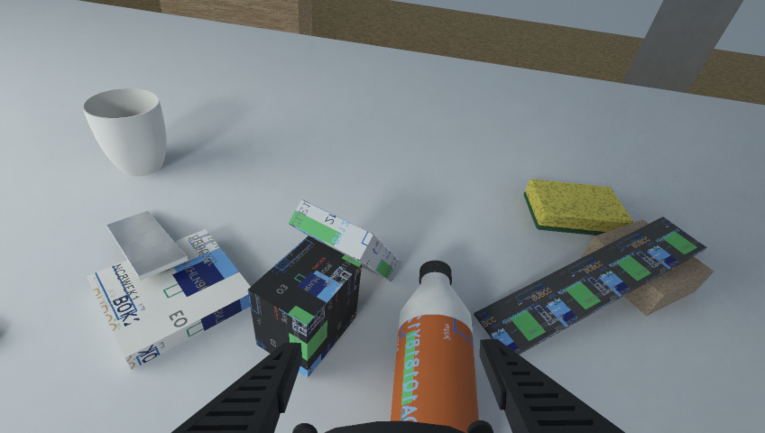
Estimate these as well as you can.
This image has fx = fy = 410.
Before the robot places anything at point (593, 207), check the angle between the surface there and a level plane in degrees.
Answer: 0
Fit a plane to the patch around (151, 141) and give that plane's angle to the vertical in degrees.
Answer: 5
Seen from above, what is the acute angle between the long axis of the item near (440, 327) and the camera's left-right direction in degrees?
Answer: 84
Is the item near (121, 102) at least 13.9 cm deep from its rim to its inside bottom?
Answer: No.
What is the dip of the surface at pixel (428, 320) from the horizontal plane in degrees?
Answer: 21
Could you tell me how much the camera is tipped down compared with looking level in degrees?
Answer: 40
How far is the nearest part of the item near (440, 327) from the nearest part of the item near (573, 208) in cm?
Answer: 16.7
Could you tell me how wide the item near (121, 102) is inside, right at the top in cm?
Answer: 7.2
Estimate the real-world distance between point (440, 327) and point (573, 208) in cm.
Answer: 27.9
